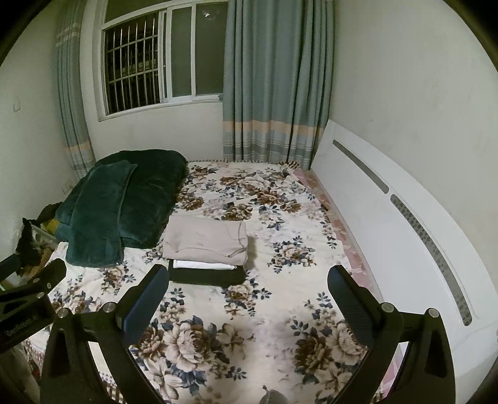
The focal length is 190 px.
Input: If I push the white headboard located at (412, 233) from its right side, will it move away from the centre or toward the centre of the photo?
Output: toward the centre
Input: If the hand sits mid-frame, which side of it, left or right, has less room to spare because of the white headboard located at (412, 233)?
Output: right
